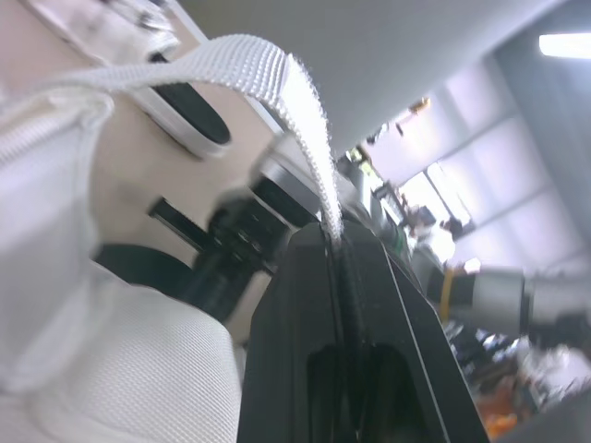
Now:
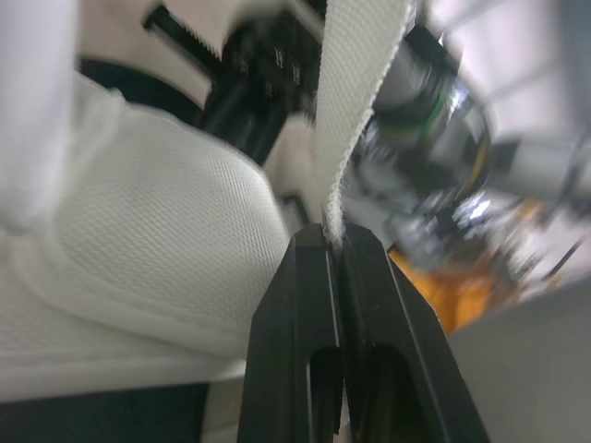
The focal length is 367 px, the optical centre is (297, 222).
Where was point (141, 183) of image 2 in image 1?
[118, 342]
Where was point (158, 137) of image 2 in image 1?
[138, 304]
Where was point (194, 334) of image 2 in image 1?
out of view
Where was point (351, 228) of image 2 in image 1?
on the gripper
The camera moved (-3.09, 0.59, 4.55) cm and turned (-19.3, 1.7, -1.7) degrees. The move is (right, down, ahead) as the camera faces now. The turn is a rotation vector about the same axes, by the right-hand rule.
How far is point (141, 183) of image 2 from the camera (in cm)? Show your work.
In image 1: (118, 342)
Lens distortion: small
With the camera's turn undone = (118, 342) rotated by (19.3, -1.7, 1.7) degrees = (112, 210)
Shift in x = 112 - 141 = -29 px
Pixels from centre = 112 - 297 = -185 px
Depth = (focal length * move right - pixels from centre * move ahead) / shift = (367 * (-3.09) - (-185) * 4.55) / (-29) = (-1134.03 - (-841.75)) / (-29) = -292.28 / (-29) = 10.1 cm
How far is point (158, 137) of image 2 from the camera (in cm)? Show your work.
In image 1: (138, 304)
Lens distortion: small
With the camera's turn undone = (138, 304) rotated by (19.3, -1.7, 1.7) degrees = (127, 174)
Shift in y = 174 - 137 = 37 px
Pixels from centre = 174 - 222 = -48 px
Depth = (focal length * move down - pixels from centre * move ahead) / shift = (367 * 0.59 - (-48) * 4.55) / 37 = (216.53 - (-218.4)) / 37 = 434.93 / 37 = 11.8 cm
